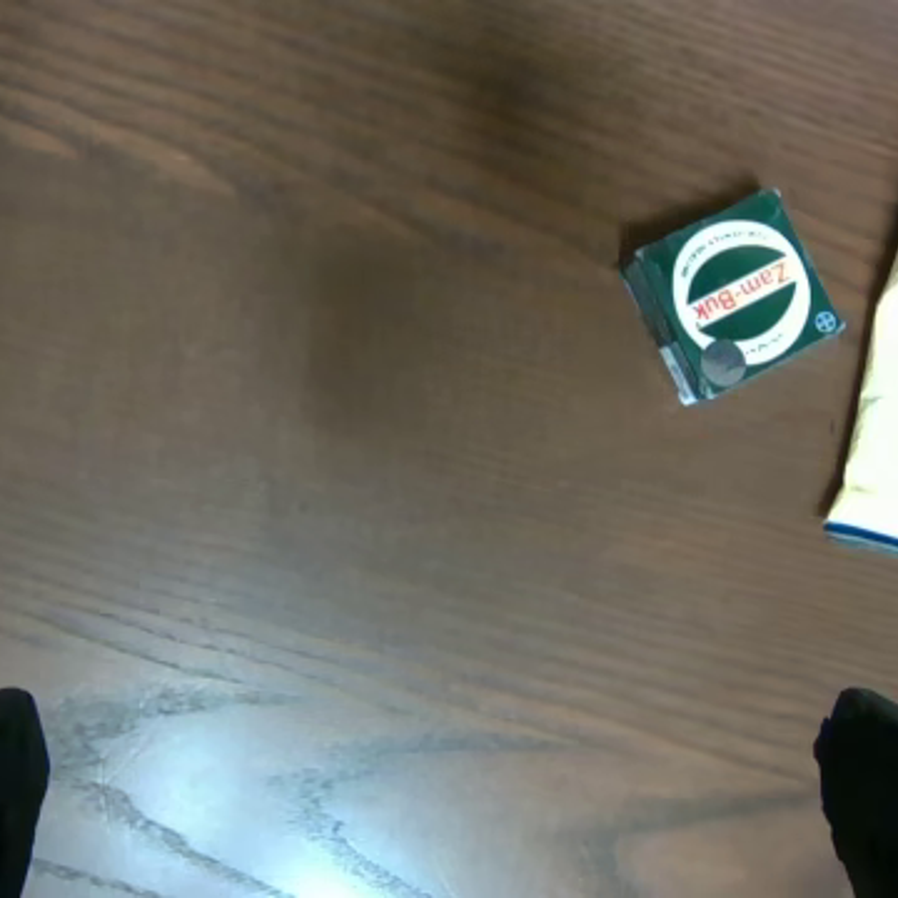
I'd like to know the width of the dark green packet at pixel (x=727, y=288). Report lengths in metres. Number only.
0.06

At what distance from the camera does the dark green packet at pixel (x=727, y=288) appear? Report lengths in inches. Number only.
12

